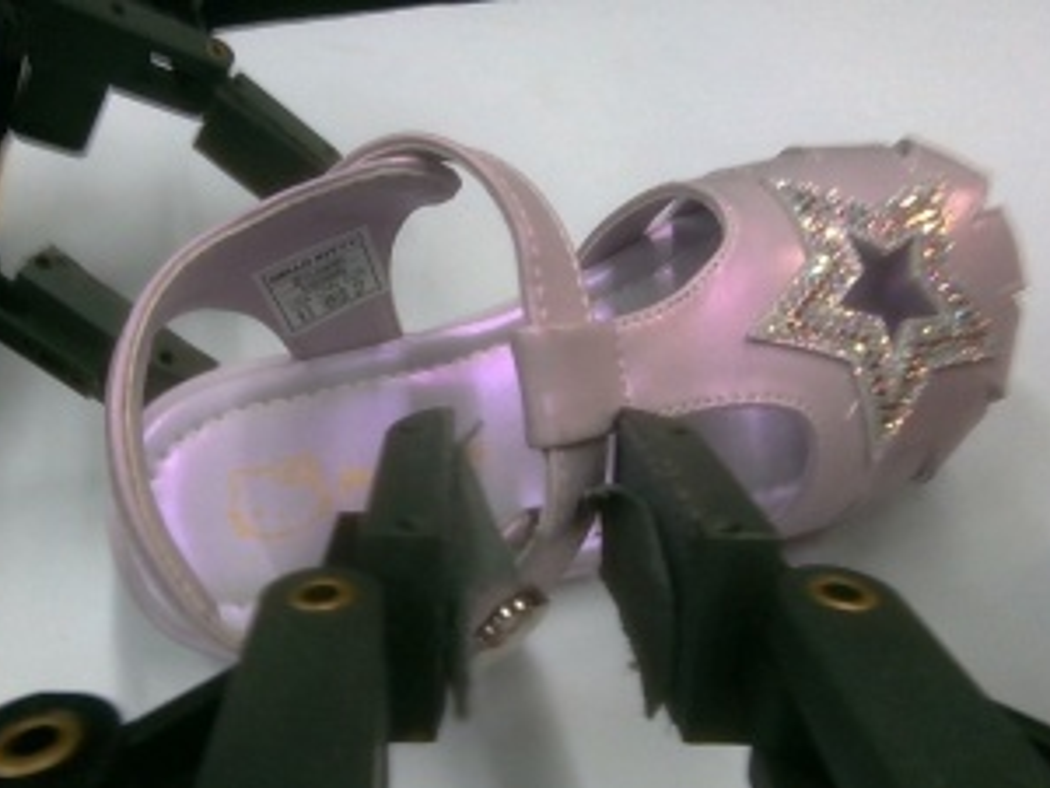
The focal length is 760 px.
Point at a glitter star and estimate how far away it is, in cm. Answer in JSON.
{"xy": [876, 309], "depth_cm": 13.2}
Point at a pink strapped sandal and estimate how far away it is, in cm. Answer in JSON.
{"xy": [782, 306], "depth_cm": 13.2}
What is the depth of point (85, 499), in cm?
17.2
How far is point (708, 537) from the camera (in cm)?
7.2
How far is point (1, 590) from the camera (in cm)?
15.7
